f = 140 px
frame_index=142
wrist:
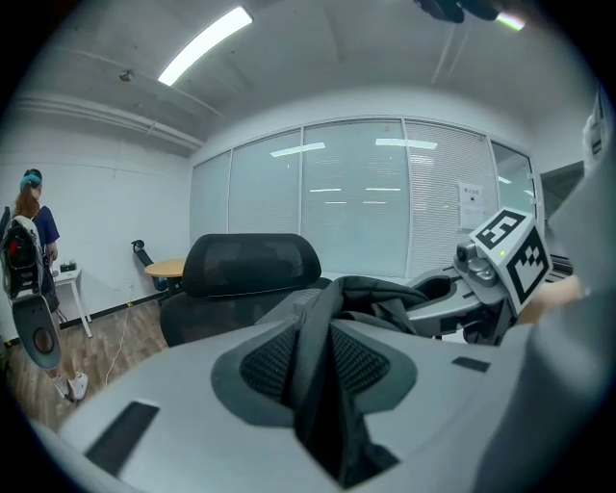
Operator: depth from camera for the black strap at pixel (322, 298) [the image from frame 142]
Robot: 0.3 ft.
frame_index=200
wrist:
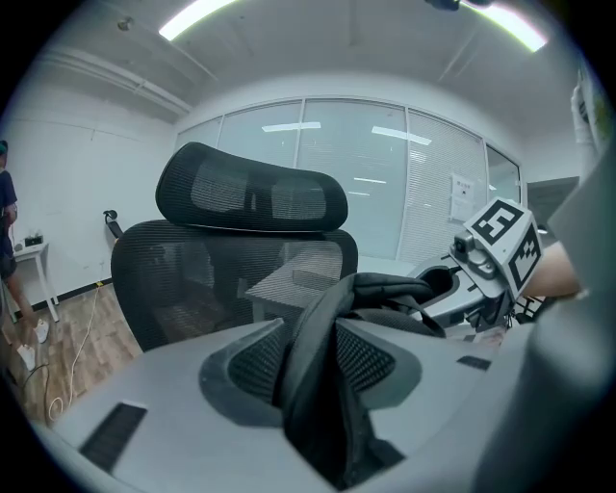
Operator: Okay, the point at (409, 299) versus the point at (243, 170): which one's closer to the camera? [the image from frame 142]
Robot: The point at (409, 299).
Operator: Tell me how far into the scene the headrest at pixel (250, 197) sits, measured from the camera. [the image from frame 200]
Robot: 0.8 ft.
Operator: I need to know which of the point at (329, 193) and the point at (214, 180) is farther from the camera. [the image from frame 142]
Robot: The point at (214, 180).
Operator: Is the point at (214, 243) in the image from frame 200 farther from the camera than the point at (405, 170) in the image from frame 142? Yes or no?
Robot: No.
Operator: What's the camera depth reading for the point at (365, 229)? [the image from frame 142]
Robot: 4.3 ft.
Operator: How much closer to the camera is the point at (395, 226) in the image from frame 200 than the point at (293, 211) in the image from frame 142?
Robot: 0.9 ft.
